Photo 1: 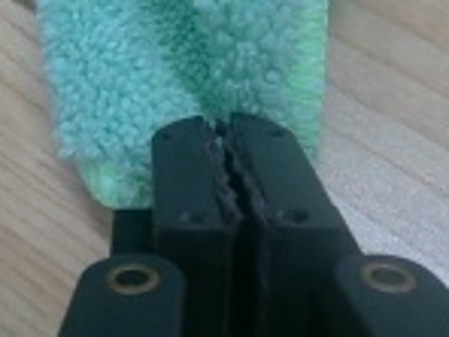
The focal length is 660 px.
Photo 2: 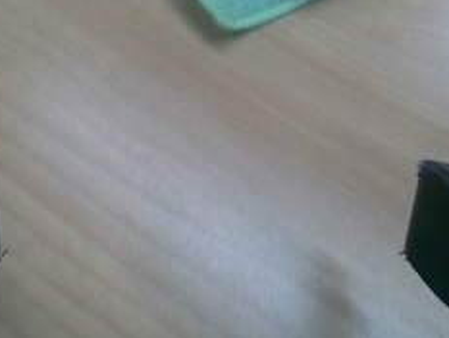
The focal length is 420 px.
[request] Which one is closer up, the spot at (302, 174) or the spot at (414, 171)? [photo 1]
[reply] Measured from the camera, the closer of the spot at (302, 174) and the spot at (414, 171) is the spot at (302, 174).
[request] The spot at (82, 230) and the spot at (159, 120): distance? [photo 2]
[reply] Measured in 3D, the distance from the spot at (82, 230) to the spot at (159, 120) is 48 mm.
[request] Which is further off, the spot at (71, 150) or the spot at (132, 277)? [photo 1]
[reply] Of the spot at (71, 150) and the spot at (132, 277), the one farther from the camera is the spot at (71, 150).
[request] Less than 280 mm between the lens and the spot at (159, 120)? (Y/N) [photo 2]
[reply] Y
